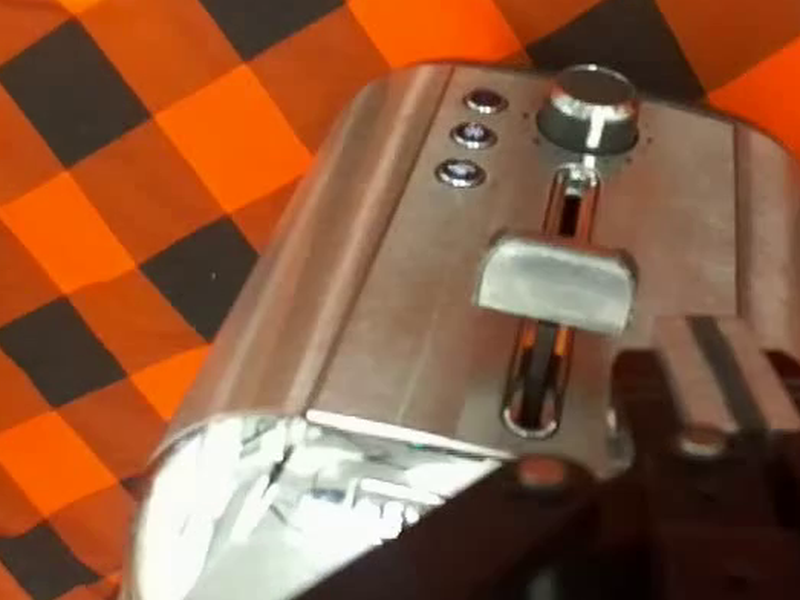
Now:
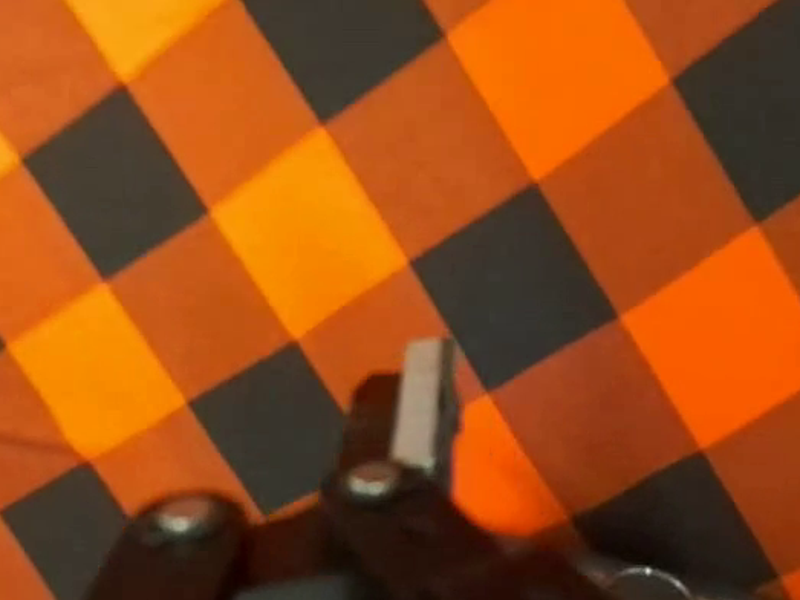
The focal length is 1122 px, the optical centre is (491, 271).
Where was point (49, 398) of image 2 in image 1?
out of view
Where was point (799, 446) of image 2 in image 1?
out of view
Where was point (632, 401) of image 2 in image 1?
out of view
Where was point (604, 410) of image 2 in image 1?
out of view
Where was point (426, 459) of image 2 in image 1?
on the gripper
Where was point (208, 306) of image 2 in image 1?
out of view
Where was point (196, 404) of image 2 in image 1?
out of view
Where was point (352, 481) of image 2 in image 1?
on the gripper
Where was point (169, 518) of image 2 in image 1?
on the gripper
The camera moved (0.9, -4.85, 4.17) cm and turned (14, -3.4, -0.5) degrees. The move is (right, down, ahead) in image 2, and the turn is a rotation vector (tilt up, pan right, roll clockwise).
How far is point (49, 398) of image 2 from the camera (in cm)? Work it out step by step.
In image 1: out of view, so can't triangulate
Depth by eye ~ 33.2 cm
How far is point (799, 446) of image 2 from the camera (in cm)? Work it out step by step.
In image 1: out of view, so can't triangulate
Depth by eye ~ 27.9 cm
